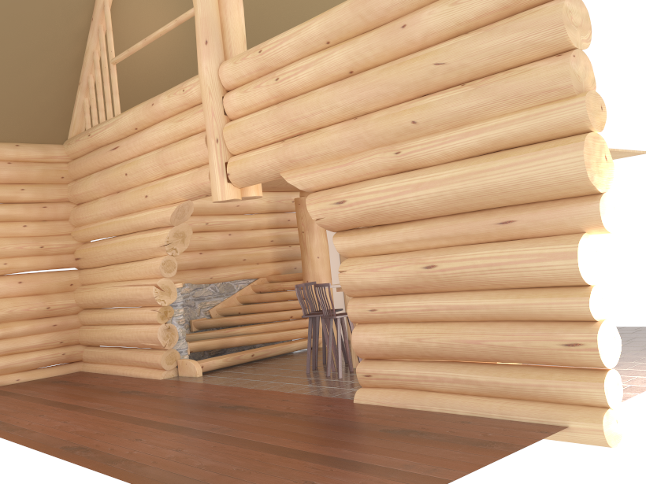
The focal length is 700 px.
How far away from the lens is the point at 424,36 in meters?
7.07

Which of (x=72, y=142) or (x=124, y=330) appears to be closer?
(x=124, y=330)

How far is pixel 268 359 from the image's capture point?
12.3 metres

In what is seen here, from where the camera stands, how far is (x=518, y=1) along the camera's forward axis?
20.6 ft

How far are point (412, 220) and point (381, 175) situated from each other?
2.05 ft

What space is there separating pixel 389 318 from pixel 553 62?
306cm

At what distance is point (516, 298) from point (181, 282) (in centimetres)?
797

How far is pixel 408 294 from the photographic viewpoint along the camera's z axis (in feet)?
24.3

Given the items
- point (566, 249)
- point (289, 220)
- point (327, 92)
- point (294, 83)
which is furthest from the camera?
point (289, 220)

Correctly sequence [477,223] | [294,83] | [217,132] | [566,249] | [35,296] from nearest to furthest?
[566,249]
[477,223]
[294,83]
[217,132]
[35,296]

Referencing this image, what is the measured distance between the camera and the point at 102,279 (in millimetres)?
12837

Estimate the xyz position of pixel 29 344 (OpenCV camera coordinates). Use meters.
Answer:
(-5.40, 1.89, 12.84)

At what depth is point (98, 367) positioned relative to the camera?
12887 mm

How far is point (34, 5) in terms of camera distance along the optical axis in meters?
11.8

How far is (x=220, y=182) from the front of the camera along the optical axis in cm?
958

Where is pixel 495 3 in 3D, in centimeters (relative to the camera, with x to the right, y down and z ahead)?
(157, -217, 641)

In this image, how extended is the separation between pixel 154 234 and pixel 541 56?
23.4 feet

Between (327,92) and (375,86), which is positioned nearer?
(375,86)

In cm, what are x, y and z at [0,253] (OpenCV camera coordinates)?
(-582, 21, 1261)

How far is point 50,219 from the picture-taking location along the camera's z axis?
43.4ft

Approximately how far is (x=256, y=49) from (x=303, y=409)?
455cm

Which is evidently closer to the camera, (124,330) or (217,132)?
(217,132)

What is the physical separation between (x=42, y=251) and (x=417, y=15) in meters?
8.99
